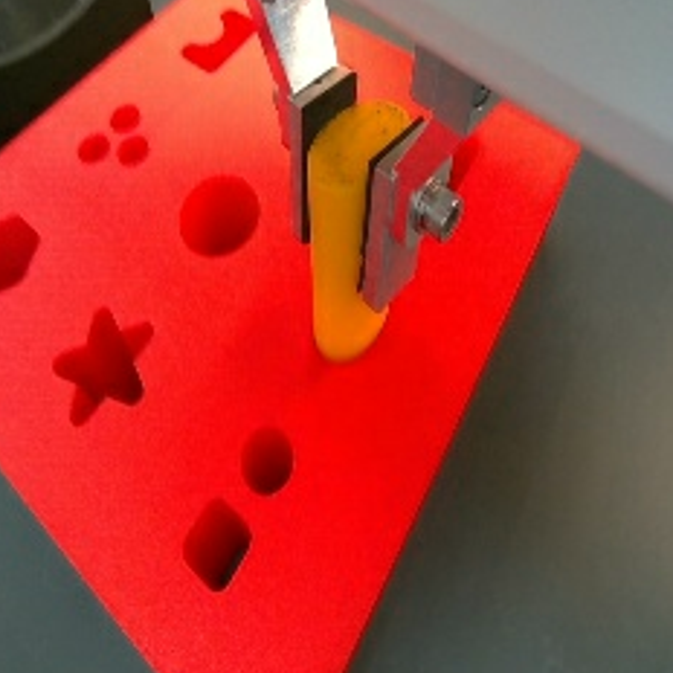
Does the camera see the red block near <390, 442> at a greater distance than the point at <645, 355>?
[A] No
[B] Yes
A
I want to know how far the point at <274, 250> is from the camera.
[A] 188 mm
[B] 124 mm
A
depth of the point at <558, 314> relative to the point at <349, 111>, how much more
[A] 199 mm
[B] 97 mm
B
What is the distance between the red block near <390, 442> and the point at <279, 503>, measured point to point?
[A] 19 mm
[B] 84 mm
[C] 40 mm
C
Is distance camera to the point at <581, 204> smaller than 610 mm?
[A] Yes
[B] No
A
Please estimate how far the point at <558, 314> lies from the point at <645, 355>.
[A] 72 mm
[B] 42 mm
B
Report the depth value at the point at <532, 581>.
[A] 88 mm
[B] 20 mm
[C] 42 mm
[D] 183 mm
D
